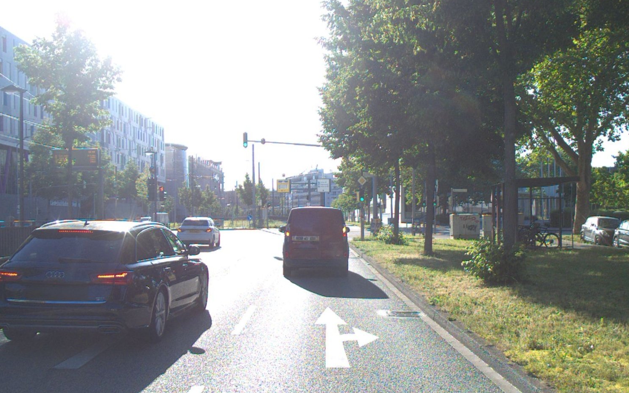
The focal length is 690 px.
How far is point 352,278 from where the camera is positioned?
726 inches

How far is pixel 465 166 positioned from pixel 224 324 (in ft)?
43.2

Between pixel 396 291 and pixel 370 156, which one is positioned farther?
pixel 370 156

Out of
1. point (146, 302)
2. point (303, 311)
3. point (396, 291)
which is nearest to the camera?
point (146, 302)

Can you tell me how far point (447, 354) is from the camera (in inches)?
322

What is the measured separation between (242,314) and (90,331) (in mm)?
4622

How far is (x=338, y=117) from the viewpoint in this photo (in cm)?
3188

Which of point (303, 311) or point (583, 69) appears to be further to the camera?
point (583, 69)

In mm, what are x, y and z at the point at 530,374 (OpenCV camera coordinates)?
(2052, 1612, 6399)

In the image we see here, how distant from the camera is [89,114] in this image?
24.8 meters

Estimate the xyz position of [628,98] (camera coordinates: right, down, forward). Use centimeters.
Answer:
(1366, -407, 2937)

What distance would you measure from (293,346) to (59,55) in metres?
18.6

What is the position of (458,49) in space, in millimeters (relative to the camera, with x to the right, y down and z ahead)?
(2843, -2767, 13522)

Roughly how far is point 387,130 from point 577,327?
18.6 meters

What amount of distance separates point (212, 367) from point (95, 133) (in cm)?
1939

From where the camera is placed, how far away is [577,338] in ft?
26.0

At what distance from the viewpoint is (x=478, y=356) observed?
8058 mm

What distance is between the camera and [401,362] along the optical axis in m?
7.69

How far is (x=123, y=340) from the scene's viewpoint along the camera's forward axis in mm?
7430

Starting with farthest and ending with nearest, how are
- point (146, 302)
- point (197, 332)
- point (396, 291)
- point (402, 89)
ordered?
point (402, 89)
point (396, 291)
point (197, 332)
point (146, 302)

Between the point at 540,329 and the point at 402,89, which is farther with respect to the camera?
the point at 402,89

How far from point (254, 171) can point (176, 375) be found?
7135cm

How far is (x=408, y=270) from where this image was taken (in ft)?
61.2
